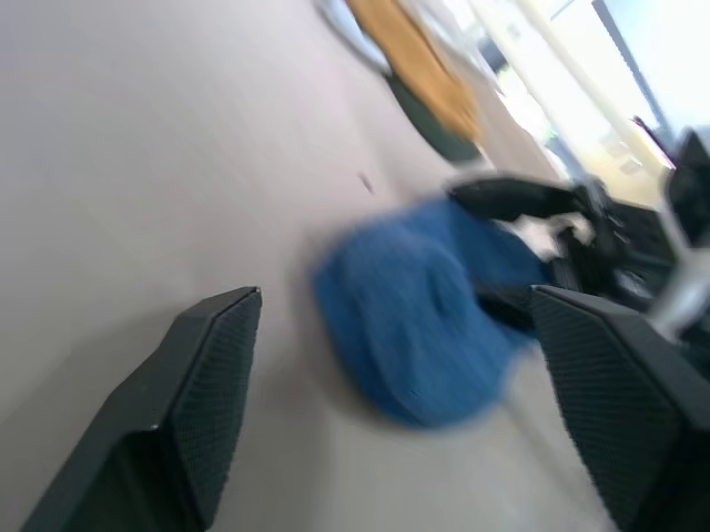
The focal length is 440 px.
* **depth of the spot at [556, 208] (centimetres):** 22.4
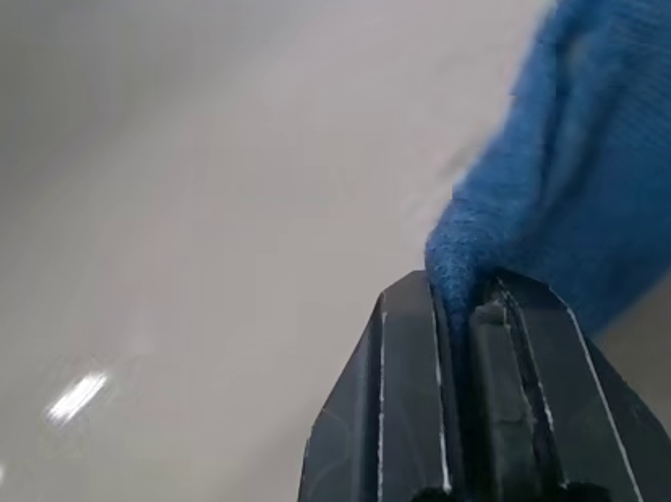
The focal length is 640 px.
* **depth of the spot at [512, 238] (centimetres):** 8.6
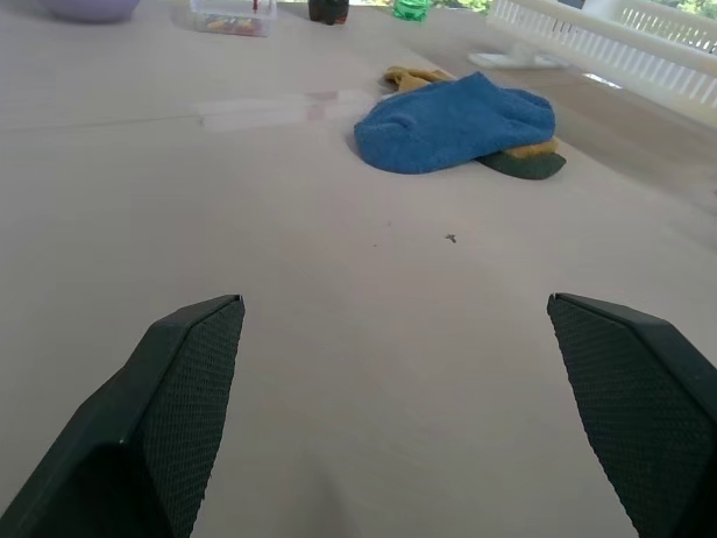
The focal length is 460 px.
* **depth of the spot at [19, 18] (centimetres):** 45.6
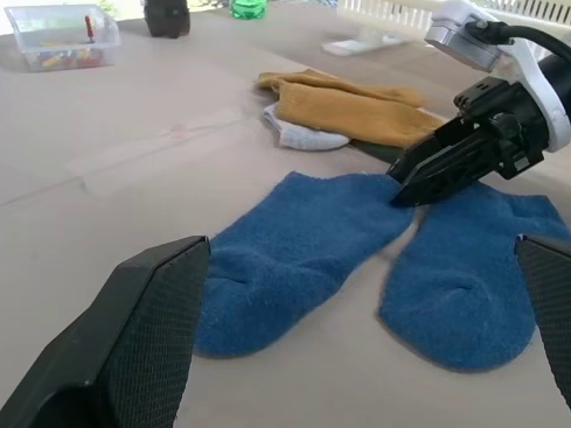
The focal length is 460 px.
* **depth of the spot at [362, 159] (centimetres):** 34.5
